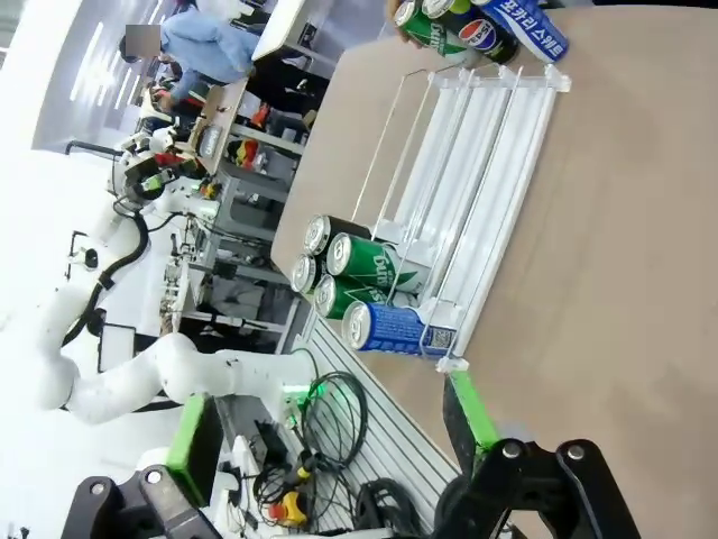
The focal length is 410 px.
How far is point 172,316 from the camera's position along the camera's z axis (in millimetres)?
2348

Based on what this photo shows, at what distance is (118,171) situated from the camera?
739mm

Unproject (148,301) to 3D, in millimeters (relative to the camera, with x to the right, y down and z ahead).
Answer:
(-1354, 143, 2364)

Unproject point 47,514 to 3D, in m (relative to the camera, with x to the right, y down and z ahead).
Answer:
(-1.591, 1.199, 1.360)

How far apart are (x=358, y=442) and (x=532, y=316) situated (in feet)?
1.85

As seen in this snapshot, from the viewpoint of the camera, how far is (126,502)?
8.1 centimetres

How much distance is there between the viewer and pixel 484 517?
0.245 ft

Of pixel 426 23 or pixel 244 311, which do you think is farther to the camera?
pixel 244 311

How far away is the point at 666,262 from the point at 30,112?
4.68 metres

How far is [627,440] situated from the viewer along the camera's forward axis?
11.41 inches

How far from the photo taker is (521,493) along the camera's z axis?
0.09 metres

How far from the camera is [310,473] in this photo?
900 mm

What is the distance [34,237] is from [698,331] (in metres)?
3.73

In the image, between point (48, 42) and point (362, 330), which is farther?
point (48, 42)

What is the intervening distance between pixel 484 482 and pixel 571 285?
1.141ft

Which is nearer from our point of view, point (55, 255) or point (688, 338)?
point (688, 338)

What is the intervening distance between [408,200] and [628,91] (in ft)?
1.17

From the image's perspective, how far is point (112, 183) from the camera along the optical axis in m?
0.74

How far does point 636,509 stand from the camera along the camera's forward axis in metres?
0.26

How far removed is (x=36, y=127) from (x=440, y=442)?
186.44 inches

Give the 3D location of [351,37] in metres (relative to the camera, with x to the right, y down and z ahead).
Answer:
(-0.071, -2.018, 2.994)

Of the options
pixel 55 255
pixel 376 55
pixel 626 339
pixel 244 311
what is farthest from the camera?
pixel 244 311

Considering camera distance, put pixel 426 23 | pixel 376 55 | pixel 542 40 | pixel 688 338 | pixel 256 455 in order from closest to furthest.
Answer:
pixel 688 338
pixel 542 40
pixel 426 23
pixel 376 55
pixel 256 455
